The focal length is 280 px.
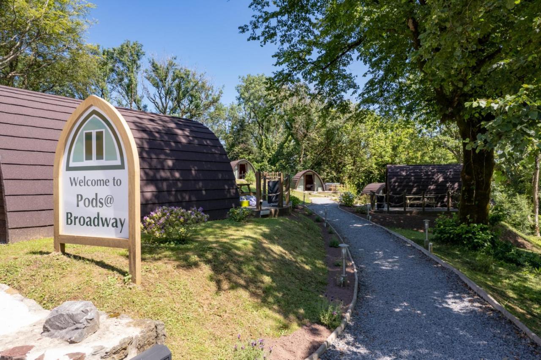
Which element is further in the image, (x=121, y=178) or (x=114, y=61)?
(x=114, y=61)

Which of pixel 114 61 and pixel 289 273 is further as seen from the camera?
pixel 114 61

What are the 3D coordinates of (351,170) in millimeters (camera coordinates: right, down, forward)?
(10891, -1273, 37719)

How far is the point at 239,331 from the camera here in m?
4.41

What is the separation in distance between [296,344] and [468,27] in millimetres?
7478

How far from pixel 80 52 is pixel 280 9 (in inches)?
858

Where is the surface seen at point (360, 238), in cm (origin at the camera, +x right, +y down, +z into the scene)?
(398, 259, 1248)

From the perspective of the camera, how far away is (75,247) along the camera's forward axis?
5.81 m

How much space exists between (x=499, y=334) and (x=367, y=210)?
1254cm

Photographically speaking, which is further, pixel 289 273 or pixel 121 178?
pixel 289 273

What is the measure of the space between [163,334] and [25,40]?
2963cm

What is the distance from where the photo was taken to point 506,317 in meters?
5.64

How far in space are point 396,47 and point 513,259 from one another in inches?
350

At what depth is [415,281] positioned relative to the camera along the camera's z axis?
767 cm

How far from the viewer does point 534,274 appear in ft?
27.3

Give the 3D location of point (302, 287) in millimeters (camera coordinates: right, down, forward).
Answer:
(740, 2451, 6445)

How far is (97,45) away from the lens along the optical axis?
31.2 metres

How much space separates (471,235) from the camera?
34.5 feet

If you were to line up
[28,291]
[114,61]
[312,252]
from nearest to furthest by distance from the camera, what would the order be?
[28,291]
[312,252]
[114,61]

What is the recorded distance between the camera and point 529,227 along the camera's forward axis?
21.5 meters

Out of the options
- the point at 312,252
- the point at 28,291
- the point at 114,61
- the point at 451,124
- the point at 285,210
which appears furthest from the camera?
the point at 114,61

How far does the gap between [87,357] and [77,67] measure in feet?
99.1

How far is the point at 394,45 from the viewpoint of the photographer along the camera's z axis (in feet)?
38.4
